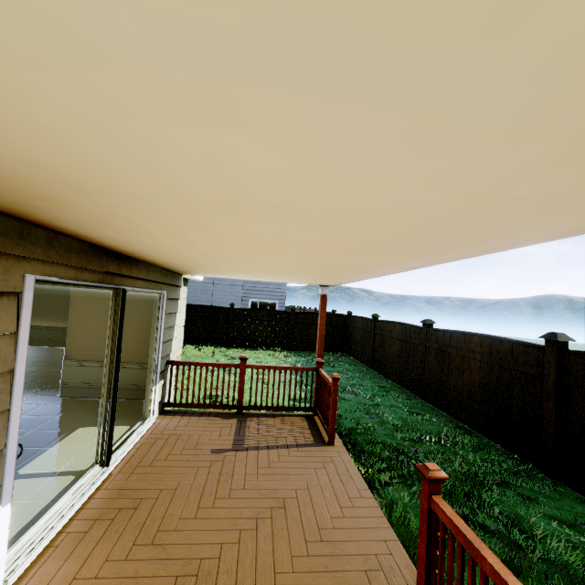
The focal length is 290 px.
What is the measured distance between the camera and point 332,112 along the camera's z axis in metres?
0.65

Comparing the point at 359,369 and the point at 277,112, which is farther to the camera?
the point at 359,369

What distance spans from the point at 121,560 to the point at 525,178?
11.2 feet

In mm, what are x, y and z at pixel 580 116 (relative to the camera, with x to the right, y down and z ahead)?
(600, -366, 608)

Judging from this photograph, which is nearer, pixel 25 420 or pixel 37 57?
pixel 37 57

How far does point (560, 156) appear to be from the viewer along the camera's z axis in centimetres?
76

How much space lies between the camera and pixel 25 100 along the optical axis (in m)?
0.68

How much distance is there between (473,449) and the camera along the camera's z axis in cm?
536

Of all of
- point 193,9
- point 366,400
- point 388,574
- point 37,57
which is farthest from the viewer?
point 366,400

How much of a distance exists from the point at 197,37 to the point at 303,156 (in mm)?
413

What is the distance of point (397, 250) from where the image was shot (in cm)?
209

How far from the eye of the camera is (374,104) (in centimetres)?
62

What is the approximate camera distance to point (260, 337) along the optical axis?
15102 mm

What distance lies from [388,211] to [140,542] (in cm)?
316

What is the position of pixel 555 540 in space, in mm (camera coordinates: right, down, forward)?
(2923, 2761, 3254)

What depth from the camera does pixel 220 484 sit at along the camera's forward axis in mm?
3248

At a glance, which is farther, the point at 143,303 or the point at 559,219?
the point at 143,303

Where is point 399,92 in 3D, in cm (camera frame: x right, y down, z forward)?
(21, -39, 58)

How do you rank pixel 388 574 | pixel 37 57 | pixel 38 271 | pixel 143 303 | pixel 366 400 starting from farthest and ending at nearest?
1. pixel 366 400
2. pixel 143 303
3. pixel 388 574
4. pixel 38 271
5. pixel 37 57

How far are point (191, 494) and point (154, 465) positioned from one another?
0.78 metres

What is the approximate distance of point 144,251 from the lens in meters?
3.02

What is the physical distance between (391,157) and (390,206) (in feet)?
1.32

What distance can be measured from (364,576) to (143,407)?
4474 millimetres
